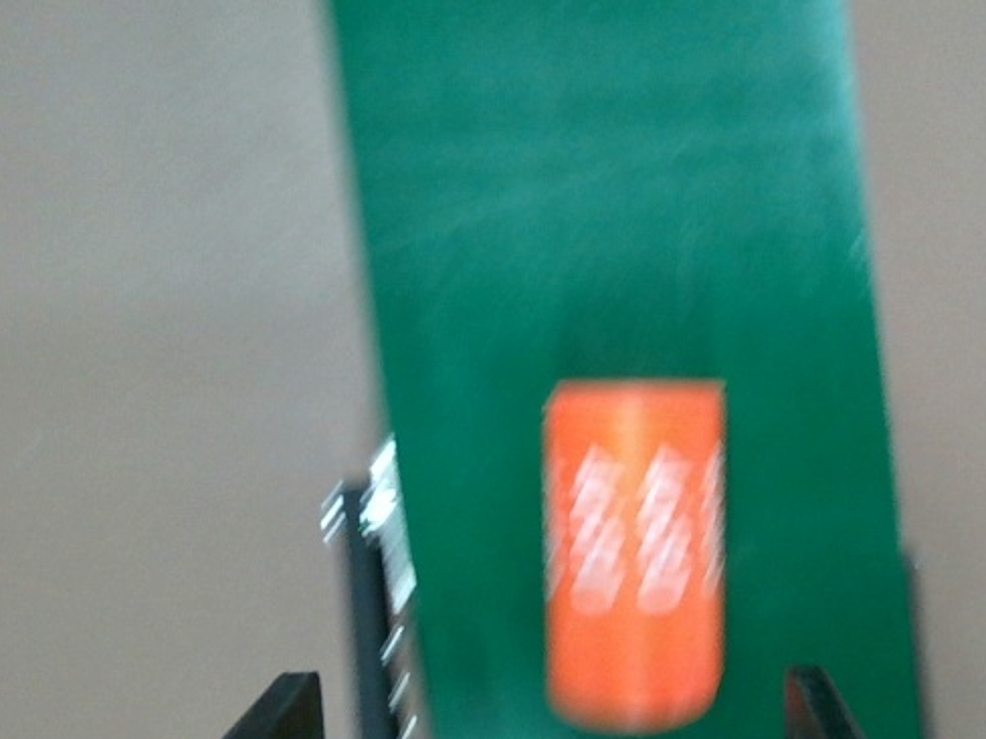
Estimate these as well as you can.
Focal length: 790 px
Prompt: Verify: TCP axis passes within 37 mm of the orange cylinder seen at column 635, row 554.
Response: Yes

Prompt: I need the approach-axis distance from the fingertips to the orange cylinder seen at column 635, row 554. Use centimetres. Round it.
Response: ~3 cm

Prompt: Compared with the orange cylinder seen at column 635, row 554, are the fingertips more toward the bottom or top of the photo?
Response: Bottom

